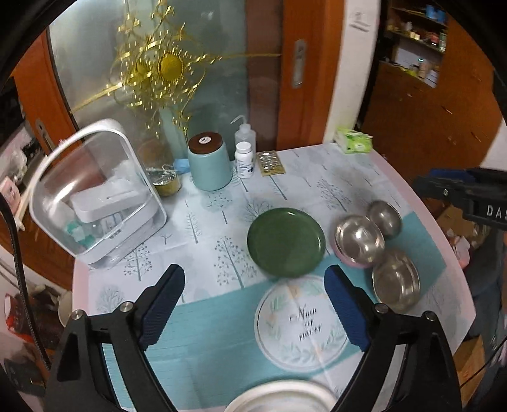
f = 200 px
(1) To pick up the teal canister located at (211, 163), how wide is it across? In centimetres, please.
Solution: About 10.1 cm.
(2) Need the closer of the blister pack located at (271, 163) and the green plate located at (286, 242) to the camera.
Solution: Closer: the green plate
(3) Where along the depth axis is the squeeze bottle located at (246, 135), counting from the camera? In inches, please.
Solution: Looks like 20.0 in.
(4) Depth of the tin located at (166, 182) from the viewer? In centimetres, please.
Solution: It's 49.0 cm away.
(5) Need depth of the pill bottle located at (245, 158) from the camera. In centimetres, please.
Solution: I'd estimate 50.0 cm.
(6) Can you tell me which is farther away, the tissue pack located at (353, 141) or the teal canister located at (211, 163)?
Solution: That's the tissue pack.
